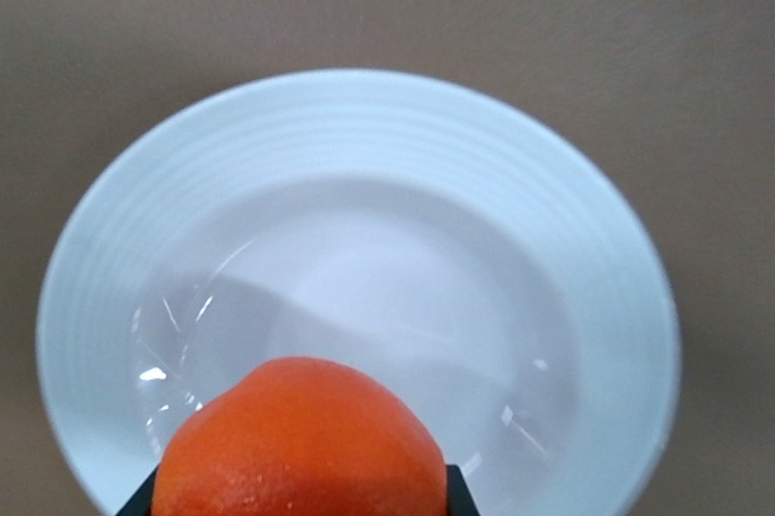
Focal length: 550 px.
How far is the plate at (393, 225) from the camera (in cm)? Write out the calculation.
Physical size: about 21.0 cm
Edges: (48, 271), (676, 339)
Size in the image = sqrt((676 - 48)^2 + (339 - 271)^2) = 632 px
Depth = focal length * physical size / size in the image = 550 * 21.0 / 632 = 18.3 cm
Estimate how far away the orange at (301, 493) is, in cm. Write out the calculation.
Physical size: about 6.7 cm
Edges: (154, 493), (445, 493)
Size in the image = 445 - 154 = 291 px
Depth = focal length * physical size / size in the image = 550 * 6.7 / 291 = 12.7 cm
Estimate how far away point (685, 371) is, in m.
0.202
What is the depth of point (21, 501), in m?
0.244
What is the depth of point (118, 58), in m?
0.174
